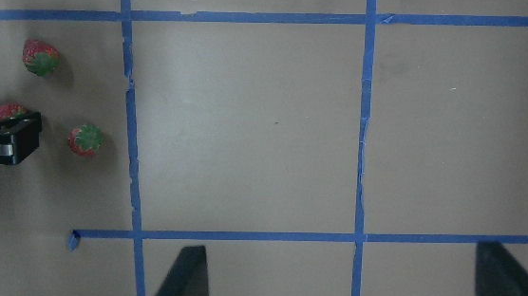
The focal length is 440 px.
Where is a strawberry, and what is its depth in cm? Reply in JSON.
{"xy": [41, 58], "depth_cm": 42.2}
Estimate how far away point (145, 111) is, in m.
0.459
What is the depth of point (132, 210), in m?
0.478
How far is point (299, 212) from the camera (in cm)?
48.1
